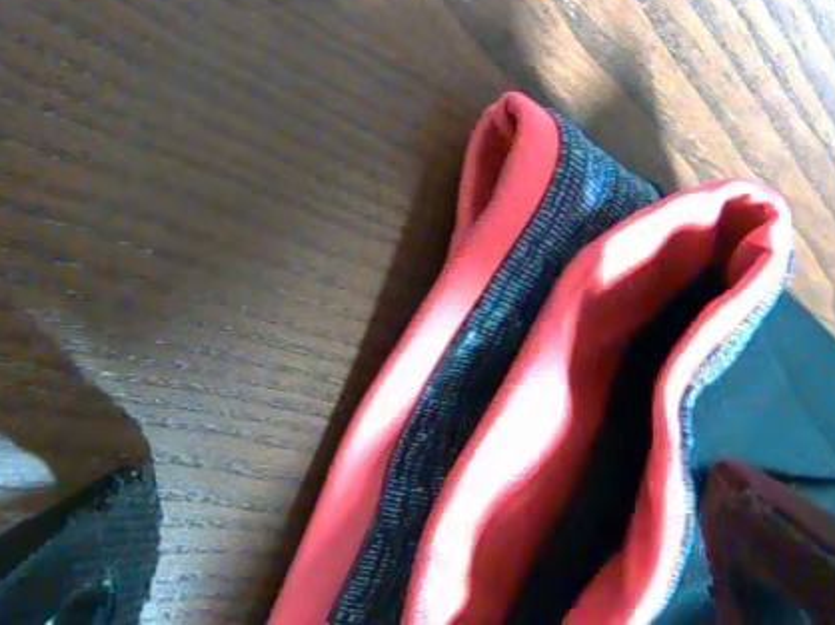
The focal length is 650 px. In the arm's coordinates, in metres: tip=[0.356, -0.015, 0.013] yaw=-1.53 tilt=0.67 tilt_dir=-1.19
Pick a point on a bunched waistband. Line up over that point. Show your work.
Bunched waistband: pixel (574, 366)
Going straight down, the gripper lands at: (368, 463)
Offset right in the picture ≈ 0.030 m
Offset up in the picture ≈ 0.015 m
Picture right, in the arm's axes = (cos(yaw), sin(yaw)) = (cos(-1.53), sin(-1.53)) = (0.041, -0.999)
Picture up, in the arm's axes = (-sin(yaw), cos(yaw)) = (0.999, 0.041)
Move = offset right × picture right + offset up × picture up = 0.030 × (0.041, -0.999) + 0.015 × (0.999, 0.041) = (0.016, -0.029) m
New position = tip + move = (0.356, -0.015) + (0.016, -0.029) = (0.372, -0.044) m
Length of the move = √(0.016² + (-0.029)²) = 0.033 m
Already lined up (within 0.02 m)? 0.033 ≥ 0.02, so no
